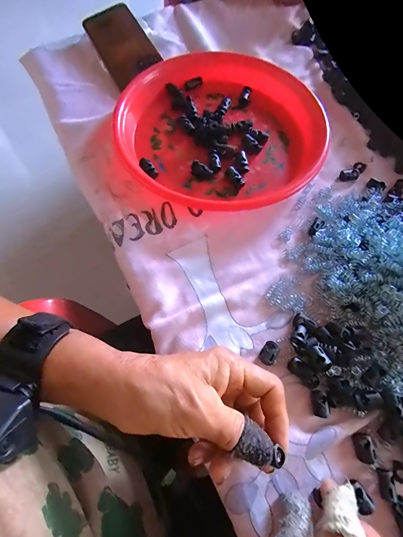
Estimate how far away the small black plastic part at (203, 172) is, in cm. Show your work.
Opposite edges: (191, 166), (212, 178)
Physical span ≈ 2.9 cm
Apparent span = √((212 - 191)² + (178 - 166)²) = 24 px
Focal length ≈ 270 px
Distance = focal length · physical span / apparent span = 270 · 2.9 / 24 = 32.6 cm
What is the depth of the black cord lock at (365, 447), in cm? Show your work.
Opposite edges: (360, 432), (369, 465)
Physical span ≈ 2.7 cm
Apparent span = √((369 - 360)² + (465 - 432)²) = 34 px
Distance = focal length · physical span / apparent span = 270 · 2.7 / 34 = 21.4 cm
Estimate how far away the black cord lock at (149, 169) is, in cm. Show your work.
Opposite edges: (140, 159), (157, 177)
Physical span ≈ 2.9 cm
Apparent span = √((157 - 140)² + (177 - 159)²) = 25 px
Distance = focal length · physical span / apparent span = 270 · 2.9 / 25 = 31.3 cm
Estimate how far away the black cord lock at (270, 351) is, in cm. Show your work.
Opposite edges: (275, 342), (264, 364)
Physical span ≈ 2.3 cm
Apparent span = √((275 - 264)² + (364 - 342)²) = 25 px
Distance = focal length · physical span / apparent span = 270 · 2.3 / 25 = 24.8 cm
